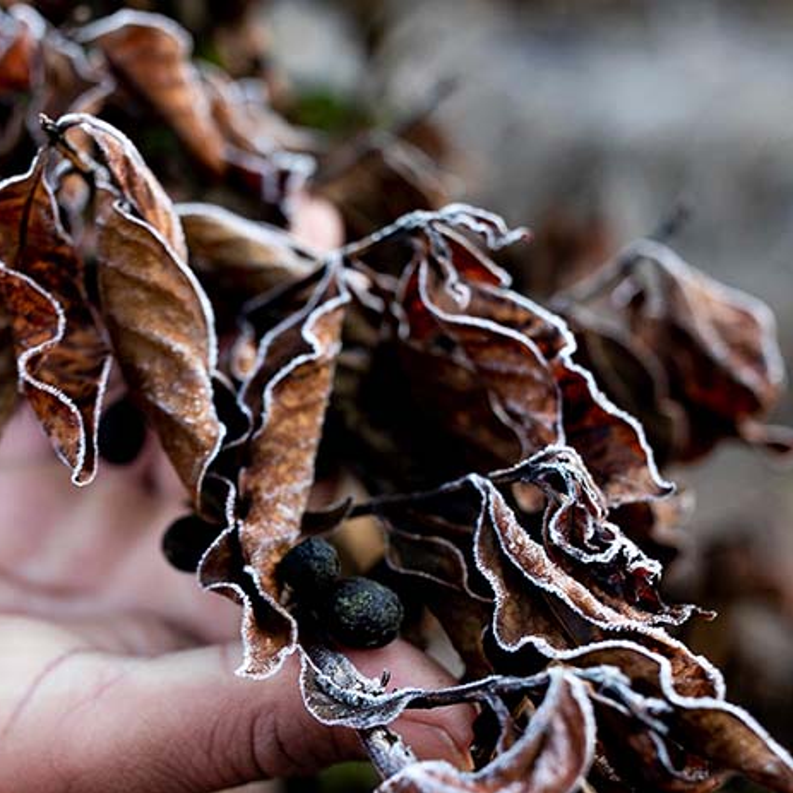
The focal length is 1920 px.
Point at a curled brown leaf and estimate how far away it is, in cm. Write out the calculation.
Pixel: (47, 310)
Edge pixels: (9, 180), (91, 478)
Size in pixels = sqrt((91 - 9)**2 + (478 - 180)**2) = 309 px
Real size ~ 5.8 cm
Depth = focal length * real size / size in pixels = 1920 * 5.8 / 309 = 36.0 cm
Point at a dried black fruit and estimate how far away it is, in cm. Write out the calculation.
Pixel: (362, 614)
Edge pixels: (324, 608), (401, 619)
Size in pixels = sqrt((401 - 324)**2 + (619 - 608)**2) = 78 px
Real size ~ 1.4 cm
Depth = focal length * real size / size in pixels = 1920 * 1.4 / 78 = 34.5 cm
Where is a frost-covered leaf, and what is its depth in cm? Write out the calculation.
Pixel: (276, 466)
Edge pixels: (242, 672), (331, 268)
Size in pixels = sqrt((331 - 242)**2 + (672 - 268)**2) = 414 px
Real size ~ 7.9 cm
Depth = focal length * real size / size in pixels = 1920 * 7.9 / 414 = 36.6 cm
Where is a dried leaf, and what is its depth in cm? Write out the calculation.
Pixel: (153, 305)
Edge pixels: (98, 120), (197, 504)
Size in pixels = sqrt((197 - 98)**2 + (504 - 120)**2) = 397 px
Real size ~ 7.5 cm
Depth = focal length * real size / size in pixels = 1920 * 7.5 / 397 = 36.3 cm
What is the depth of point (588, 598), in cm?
34.1
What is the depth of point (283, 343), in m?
0.384
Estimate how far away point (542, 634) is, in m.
0.345
